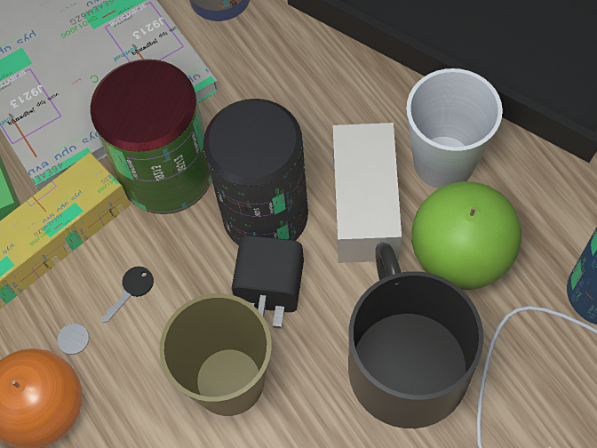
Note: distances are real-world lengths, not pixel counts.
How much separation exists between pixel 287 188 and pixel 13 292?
0.230 metres

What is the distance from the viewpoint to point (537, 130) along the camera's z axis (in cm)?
78.4

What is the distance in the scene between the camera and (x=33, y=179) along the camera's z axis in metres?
0.776

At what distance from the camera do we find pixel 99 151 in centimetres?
79.2

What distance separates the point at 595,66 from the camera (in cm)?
81.1

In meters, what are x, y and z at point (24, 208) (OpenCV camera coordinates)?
(-0.204, -0.012, 0.743)

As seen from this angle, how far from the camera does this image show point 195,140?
0.711m

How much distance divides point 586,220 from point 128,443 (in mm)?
377

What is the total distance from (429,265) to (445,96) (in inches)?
5.21

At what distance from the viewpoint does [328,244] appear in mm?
760

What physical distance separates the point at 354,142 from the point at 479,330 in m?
0.180

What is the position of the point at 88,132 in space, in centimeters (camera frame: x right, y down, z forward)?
(-16.6, -7.3, 79.1)

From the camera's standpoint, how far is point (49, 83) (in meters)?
0.811

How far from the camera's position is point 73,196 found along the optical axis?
0.745 meters

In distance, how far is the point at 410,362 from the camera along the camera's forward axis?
71.6cm

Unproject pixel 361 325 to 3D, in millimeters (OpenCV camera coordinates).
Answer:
(44, 71, 697)
